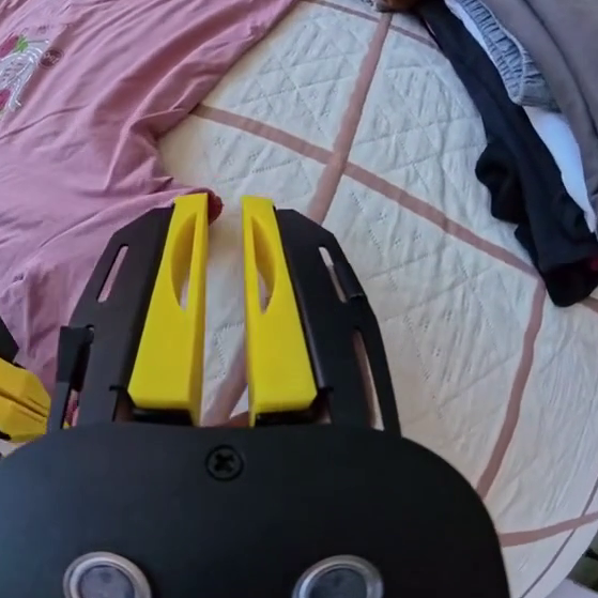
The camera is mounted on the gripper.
The depth of the spot at [328, 91] is 20.9 centimeters.
The segment joining the spot at [182, 97] and the spot at [460, 163] has a length of 23.3 centimeters.
From where the picture was taken, the spot at [335, 100] is about 20.9 centimeters away.
The segment joining the spot at [316, 85] and the spot at [453, 200] has a length of 14.4 centimeters.
Taking depth into account, the spot at [328, 91] and the spot at [451, 275] are 17.1 centimeters apart.
The camera is separated from the spot at [453, 200] by 21.1 centimeters.
The range from the camera to the spot at [316, 85] is 20.9 centimeters.
The spot at [451, 275] is at a depth of 20.1 centimeters.
